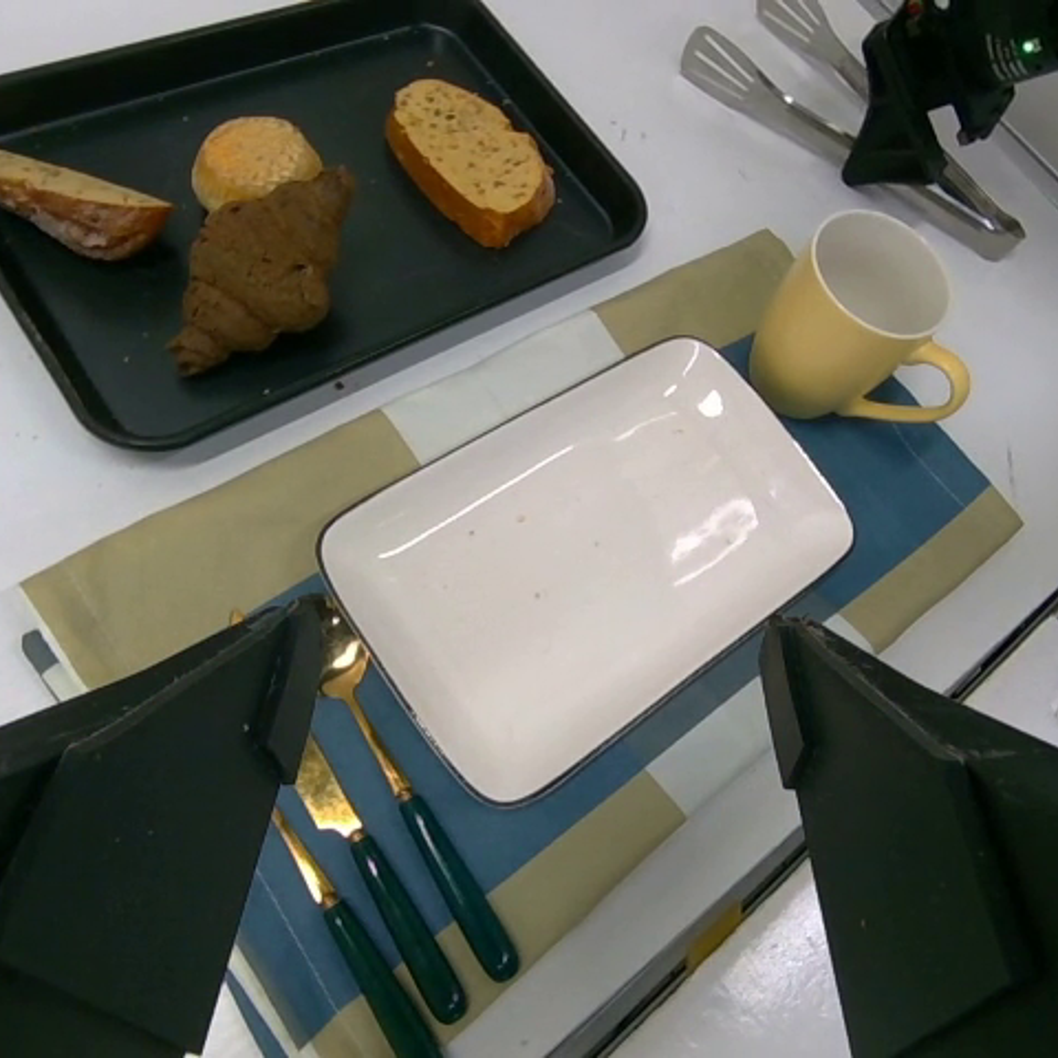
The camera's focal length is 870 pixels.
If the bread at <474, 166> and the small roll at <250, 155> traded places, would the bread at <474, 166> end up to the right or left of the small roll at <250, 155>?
Left
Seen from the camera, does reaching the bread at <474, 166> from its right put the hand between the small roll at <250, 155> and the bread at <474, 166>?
No
